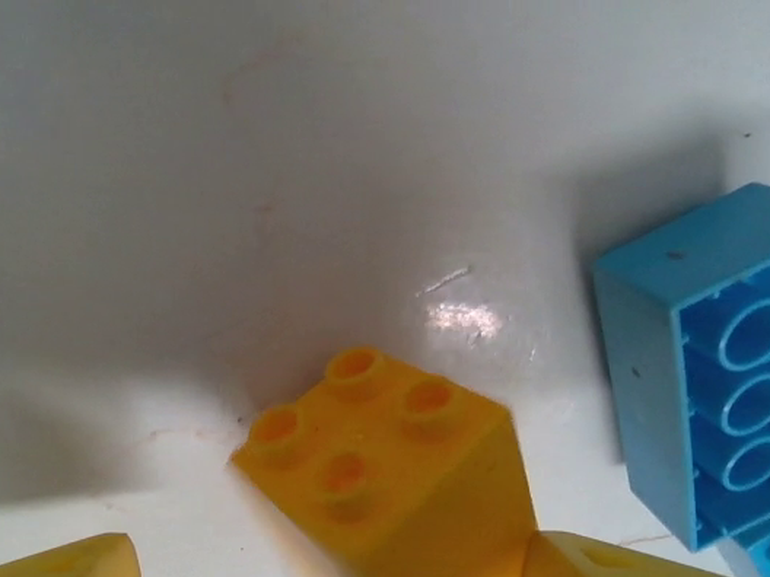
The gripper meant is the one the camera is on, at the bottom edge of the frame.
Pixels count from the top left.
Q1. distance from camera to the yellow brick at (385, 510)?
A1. 7.3 centimeters

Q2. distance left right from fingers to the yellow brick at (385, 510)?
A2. right: 0.7 centimeters

